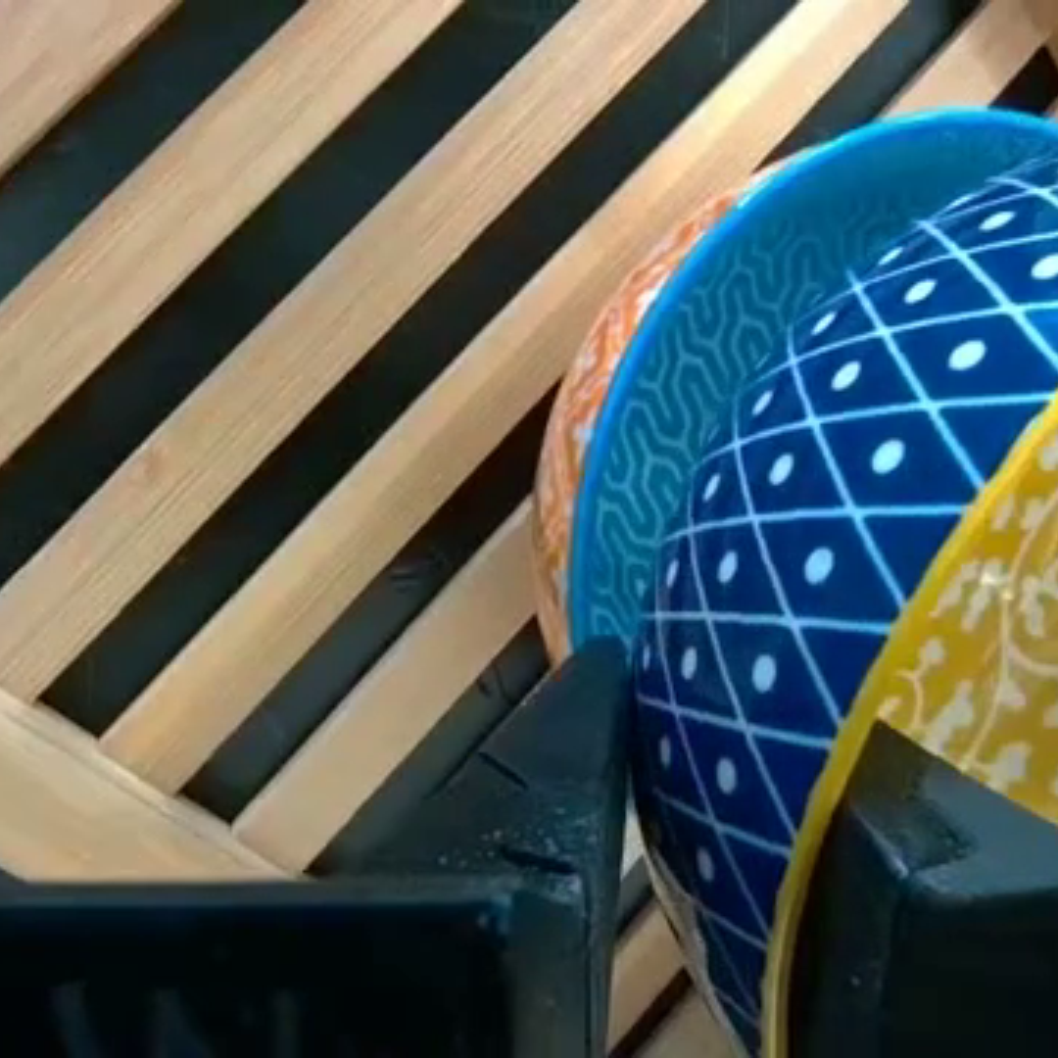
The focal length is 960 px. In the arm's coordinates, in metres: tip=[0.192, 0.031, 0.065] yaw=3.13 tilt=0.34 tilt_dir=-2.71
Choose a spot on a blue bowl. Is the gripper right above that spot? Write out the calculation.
Blue bowl: pixel (844, 559)
Going straight down, the gripper lands at: (549, 546)
Error right in the picture ≈ -0.002 m
Error up in the picture ≈ 0.023 m
Picture right, in the arm's axes = (cos(yaw), sin(yaw)) = (cos(3.13), sin(3.13)) = (-1.000, 0.012)
Picture up, in the arm's axes = (-sin(yaw), cos(yaw)) = (-0.012, -1.000)
Move = error right × picture right + error up × picture up = -0.002 × (-1.000, 0.012) + 0.023 × (-0.012, -1.000) = (0.002, -0.023) m
Target = tip + move = (0.192, 0.031) + (0.002, -0.023) = (0.194, 0.008) m
Length of the move = √(0.002² + (-0.023)²) = 0.023 m
Lined up (within 0.02 m)? 0.023 ≥ 0.02, so no
